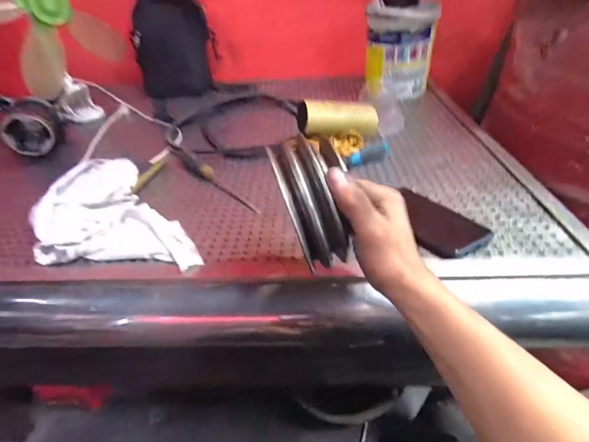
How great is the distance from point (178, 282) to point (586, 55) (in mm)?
709

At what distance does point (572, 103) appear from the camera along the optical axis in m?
0.562

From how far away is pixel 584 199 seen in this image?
609mm

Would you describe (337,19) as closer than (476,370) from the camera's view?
No

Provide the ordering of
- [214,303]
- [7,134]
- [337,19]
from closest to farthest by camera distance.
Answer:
1. [214,303]
2. [7,134]
3. [337,19]

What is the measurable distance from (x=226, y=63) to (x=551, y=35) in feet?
2.575

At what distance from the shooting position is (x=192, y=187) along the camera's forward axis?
603 mm

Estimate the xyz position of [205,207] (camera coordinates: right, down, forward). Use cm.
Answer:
(-14.9, -2.2, 54.7)

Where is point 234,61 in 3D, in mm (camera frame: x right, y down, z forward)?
(-179, -475, 970)

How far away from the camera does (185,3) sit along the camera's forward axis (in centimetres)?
88.2

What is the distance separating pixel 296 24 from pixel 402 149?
50.9 centimetres

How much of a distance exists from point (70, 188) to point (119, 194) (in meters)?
0.073

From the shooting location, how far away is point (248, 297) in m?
0.395

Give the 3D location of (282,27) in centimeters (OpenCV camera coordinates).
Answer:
(-3.3, -54.3, 91.1)

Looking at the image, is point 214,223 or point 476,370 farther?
point 214,223

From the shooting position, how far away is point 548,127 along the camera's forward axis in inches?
23.85

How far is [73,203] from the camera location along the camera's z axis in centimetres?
49.2

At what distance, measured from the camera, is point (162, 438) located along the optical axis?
805 millimetres

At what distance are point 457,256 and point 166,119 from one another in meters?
0.741

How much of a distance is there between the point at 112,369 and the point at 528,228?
0.989 m

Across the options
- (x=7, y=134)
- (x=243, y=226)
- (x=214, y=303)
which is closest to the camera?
(x=214, y=303)

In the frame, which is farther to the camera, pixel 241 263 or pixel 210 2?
pixel 210 2

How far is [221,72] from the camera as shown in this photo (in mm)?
973
